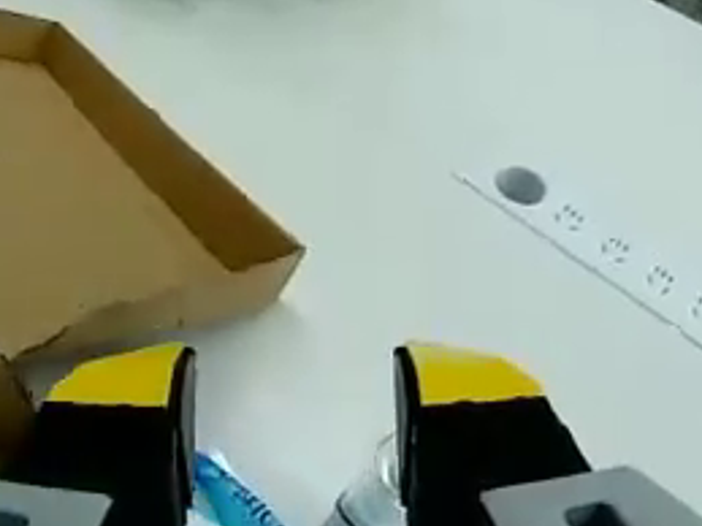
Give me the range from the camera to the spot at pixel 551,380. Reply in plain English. Estimated at 30.8 cm.
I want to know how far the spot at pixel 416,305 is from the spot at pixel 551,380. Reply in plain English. About 9.1 cm.
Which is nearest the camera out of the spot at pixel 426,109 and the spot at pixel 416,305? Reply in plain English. Closer: the spot at pixel 416,305
